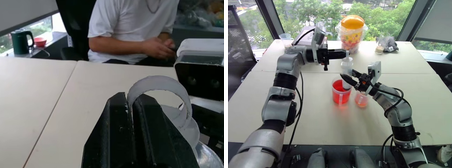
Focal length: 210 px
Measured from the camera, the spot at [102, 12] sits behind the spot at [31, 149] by 59.9 cm.
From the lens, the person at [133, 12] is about 97.2 cm away.
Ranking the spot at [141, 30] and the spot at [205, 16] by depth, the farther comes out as the spot at [205, 16].
